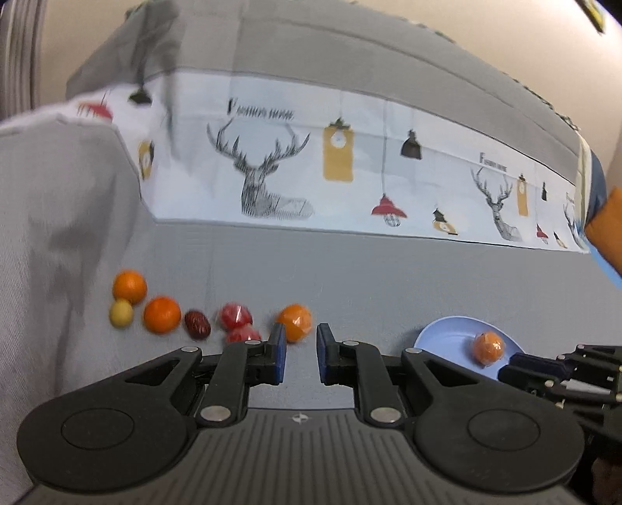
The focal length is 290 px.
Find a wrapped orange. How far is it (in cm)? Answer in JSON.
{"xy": [296, 321], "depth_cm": 27.2}
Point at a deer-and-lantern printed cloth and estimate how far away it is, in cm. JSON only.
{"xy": [350, 163], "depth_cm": 54.0}
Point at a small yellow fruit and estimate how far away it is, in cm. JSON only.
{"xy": [121, 313], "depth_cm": 24.0}
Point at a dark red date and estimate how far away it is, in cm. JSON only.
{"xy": [197, 324], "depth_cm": 25.5}
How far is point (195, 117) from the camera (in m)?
0.453
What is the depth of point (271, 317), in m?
0.305
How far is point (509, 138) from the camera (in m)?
0.629
